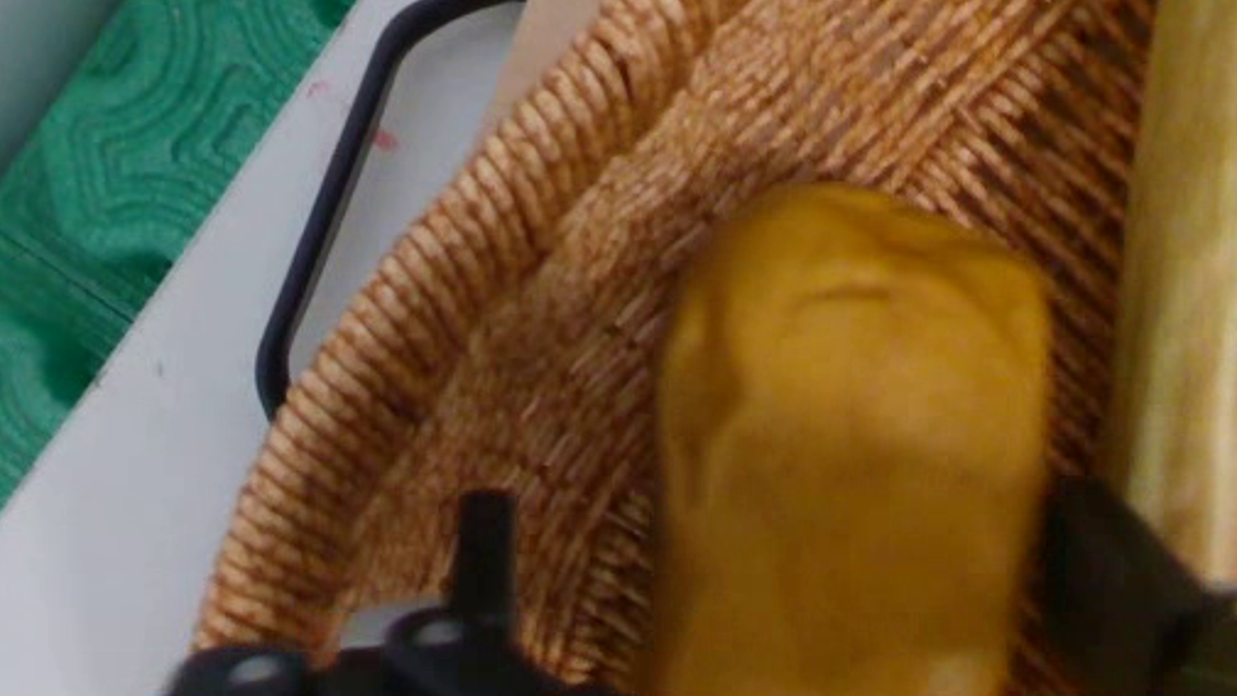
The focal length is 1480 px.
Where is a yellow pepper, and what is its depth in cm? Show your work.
Location: (848, 488)
Opposite edges: (659, 471), (1043, 494)
Size in pixels = √((1043 − 659)² + (494 − 471)²) = 385 px
True size ≈ 4.8 cm
Distance = focal length × true size ÷ size in pixels = 1480 × 4.8 ÷ 385 = 18.5 cm
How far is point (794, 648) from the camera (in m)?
0.186
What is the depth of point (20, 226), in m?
0.505
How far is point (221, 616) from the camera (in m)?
0.194
